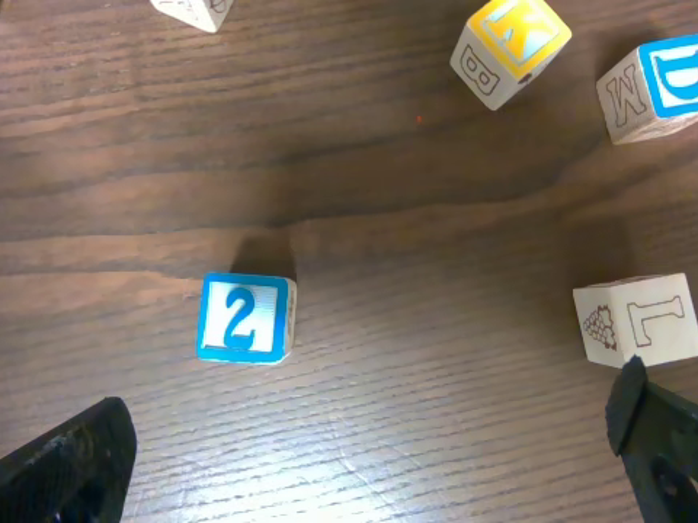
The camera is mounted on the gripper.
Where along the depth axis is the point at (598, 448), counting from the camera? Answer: 19.1 cm
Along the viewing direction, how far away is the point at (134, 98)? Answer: 20.3 cm
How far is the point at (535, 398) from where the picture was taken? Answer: 19.2 cm
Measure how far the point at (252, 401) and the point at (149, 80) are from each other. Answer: 14.3 cm
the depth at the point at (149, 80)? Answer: 20.3 cm
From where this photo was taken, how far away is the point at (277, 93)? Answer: 20.4 cm
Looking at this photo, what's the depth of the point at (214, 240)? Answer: 19.7 cm
